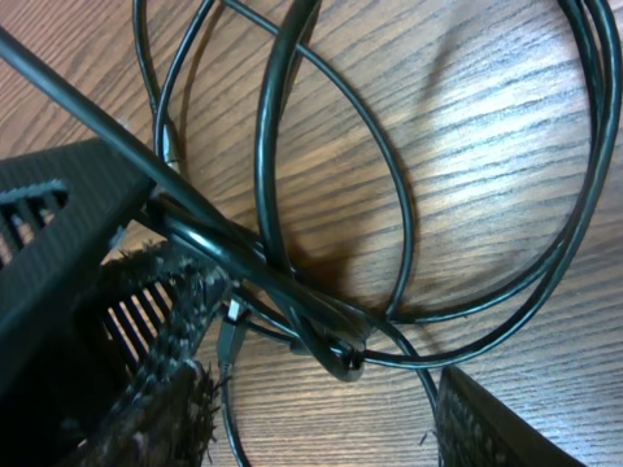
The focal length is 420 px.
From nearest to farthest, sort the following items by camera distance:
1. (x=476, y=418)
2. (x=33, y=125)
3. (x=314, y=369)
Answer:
1. (x=476, y=418)
2. (x=314, y=369)
3. (x=33, y=125)

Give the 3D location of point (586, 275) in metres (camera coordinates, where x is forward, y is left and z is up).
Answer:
(0.146, -0.099, -0.015)

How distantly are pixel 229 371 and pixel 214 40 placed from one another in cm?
17.5

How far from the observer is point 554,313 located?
0.153m

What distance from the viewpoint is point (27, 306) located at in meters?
0.077

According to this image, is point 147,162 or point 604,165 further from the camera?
point 604,165

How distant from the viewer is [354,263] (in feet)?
0.625

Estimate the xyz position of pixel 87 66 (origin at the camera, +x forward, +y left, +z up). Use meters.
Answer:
(0.261, 0.136, 0.102)

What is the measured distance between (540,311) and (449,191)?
57 millimetres

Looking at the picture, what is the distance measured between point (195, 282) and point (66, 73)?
0.215 metres

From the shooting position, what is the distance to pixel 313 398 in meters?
0.212

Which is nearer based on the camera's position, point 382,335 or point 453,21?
point 453,21

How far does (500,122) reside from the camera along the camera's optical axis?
0.153 metres

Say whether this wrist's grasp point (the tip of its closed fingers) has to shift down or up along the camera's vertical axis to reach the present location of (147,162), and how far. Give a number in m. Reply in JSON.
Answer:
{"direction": "up", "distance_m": 0.049}

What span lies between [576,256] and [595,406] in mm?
57

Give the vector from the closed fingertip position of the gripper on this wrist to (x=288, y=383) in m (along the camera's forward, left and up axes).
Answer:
(0.124, 0.015, -0.043)

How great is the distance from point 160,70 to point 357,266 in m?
0.152

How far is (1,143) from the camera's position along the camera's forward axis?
0.318m

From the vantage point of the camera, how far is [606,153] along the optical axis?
0.133 m

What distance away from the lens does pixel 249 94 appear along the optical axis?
20.6cm

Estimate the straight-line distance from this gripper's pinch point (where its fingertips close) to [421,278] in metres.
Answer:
0.093

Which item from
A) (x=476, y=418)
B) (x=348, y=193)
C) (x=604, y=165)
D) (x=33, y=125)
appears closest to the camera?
(x=476, y=418)

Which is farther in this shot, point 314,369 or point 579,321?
point 314,369

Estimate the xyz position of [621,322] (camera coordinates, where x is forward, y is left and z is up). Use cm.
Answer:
(14.2, -10.9, -3.1)

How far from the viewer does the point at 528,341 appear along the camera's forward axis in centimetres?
15.9

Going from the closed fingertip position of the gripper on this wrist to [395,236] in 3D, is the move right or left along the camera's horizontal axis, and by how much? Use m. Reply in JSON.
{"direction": "right", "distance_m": 0.032}

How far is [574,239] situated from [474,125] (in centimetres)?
5.5
